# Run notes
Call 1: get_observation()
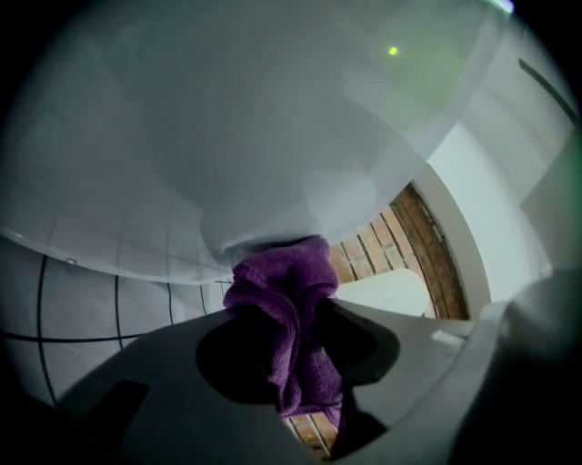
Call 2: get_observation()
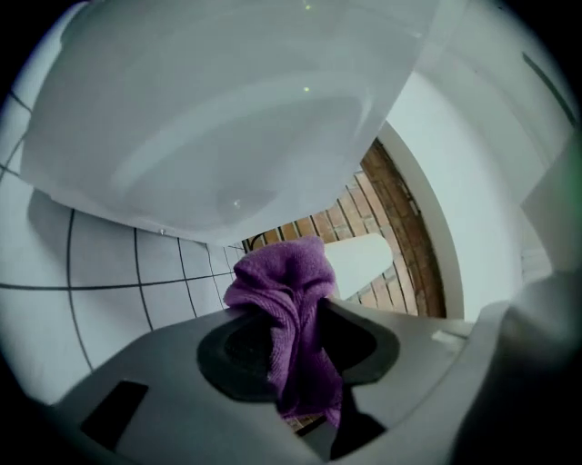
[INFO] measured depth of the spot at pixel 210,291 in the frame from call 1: 0.217 metres.
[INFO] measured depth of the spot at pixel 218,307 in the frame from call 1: 0.221 metres.
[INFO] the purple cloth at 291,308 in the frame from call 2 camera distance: 0.080 metres.
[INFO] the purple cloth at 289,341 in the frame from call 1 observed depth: 0.076 metres.
